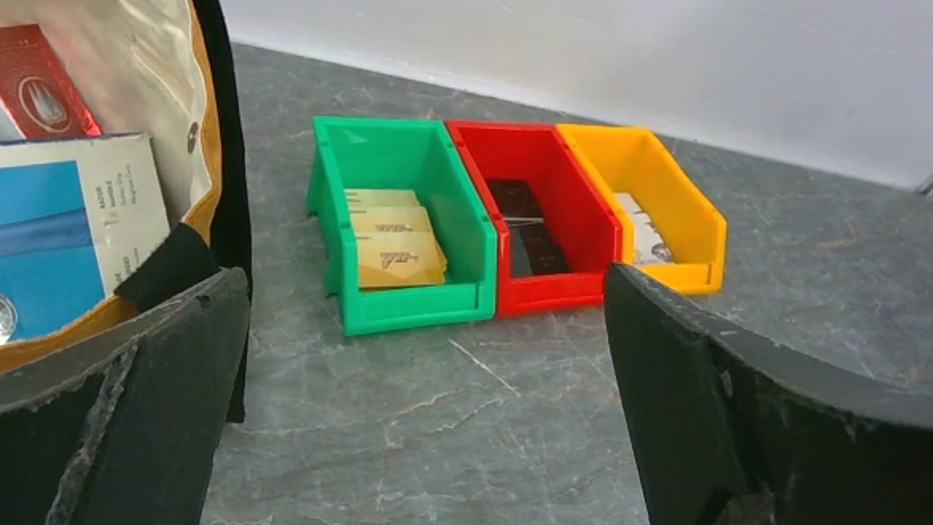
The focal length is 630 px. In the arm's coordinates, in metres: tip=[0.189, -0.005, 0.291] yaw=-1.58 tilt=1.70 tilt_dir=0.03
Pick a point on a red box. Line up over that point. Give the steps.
Red box: pixel (34, 83)
Where the gripper would land: below the image
Gap right in the image ≈ -0.201 m
Gap up in the image ≈ 0.214 m
Image right, in the arm's axes = (cos(yaw), sin(yaw)) = (cos(-1.58), sin(-1.58)) = (-0.009, -1.000)
Image up, in the arm's axes = (-sin(yaw), cos(yaw)) = (1.000, -0.009)
Move = gap right × image right + gap up × image up = -0.201 × (-0.009, -1.000) + 0.214 × (1.000, -0.009) = (0.216, 0.199) m
Goal = tip + move = (0.189, -0.005) + (0.216, 0.199) = (0.405, 0.194) m
Length of the move = √(0.216² + 0.199²) = 0.294 m
Lined up before moving (within 0.02 m)? 0.294 ≥ 0.02, so no
